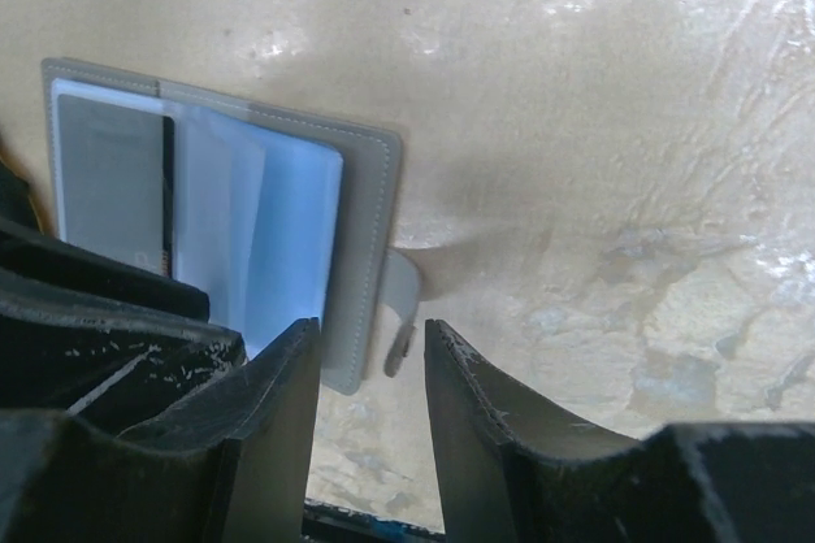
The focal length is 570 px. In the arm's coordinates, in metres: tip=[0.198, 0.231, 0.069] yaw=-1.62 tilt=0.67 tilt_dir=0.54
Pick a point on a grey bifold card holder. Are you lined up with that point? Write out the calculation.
Grey bifold card holder: at (372, 273)
Spot straight below the gripper: (439, 272)
Offset right in the picture: about -0.025 m
Offset up in the picture: about -0.003 m
Picture right, in the arm's axes = (cos(yaw), sin(yaw)) = (cos(-1.62), sin(-1.62)) = (-0.049, -0.999)
Picture up, in the arm's axes = (-sin(yaw), cos(yaw)) = (0.999, -0.049)
Move = offset right * picture right + offset up * picture up = -0.025 * (-0.049, -0.999) + (-0.003) * (0.999, -0.049) = (-0.002, 0.025) m
Goal = tip + move = (0.198, 0.231) + (-0.002, 0.025) = (0.196, 0.256) m
Distance to move = sqrt((-0.002)^2 + 0.025^2) = 0.025 m
Lined up (within 0.02 m)? 0.025 >= 0.02, so no
